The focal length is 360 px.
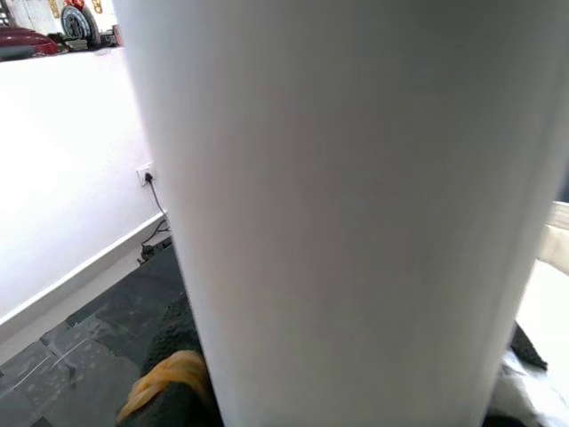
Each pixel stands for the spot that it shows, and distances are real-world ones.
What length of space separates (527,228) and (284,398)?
0.153ft

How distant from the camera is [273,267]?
50mm

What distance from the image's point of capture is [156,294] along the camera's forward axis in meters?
0.30

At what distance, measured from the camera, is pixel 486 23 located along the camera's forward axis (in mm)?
36

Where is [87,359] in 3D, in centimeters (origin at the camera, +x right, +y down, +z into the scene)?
(-14.7, 10.8, 25.4)

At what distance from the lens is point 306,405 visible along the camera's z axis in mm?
60

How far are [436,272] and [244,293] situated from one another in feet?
0.09

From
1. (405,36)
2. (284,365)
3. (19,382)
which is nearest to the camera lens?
(405,36)

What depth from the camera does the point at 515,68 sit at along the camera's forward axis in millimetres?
38

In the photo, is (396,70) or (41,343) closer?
(396,70)

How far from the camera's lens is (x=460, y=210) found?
1.73 inches

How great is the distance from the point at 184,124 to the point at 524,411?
0.07 metres

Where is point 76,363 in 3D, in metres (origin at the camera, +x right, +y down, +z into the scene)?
(-0.154, 0.110, 0.253)

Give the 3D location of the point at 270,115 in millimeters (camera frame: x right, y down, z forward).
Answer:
(-2, -11, 42)

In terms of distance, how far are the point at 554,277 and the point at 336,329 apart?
0.26 m

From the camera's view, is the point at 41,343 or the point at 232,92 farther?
the point at 41,343

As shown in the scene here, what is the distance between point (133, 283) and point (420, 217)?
324 mm

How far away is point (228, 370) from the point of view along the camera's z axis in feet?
0.20

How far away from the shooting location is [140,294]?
1.006 feet

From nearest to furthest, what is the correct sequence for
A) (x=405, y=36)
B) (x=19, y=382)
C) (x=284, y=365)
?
(x=405, y=36)
(x=284, y=365)
(x=19, y=382)

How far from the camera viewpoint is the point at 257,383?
6.1cm

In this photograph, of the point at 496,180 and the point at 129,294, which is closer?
the point at 496,180
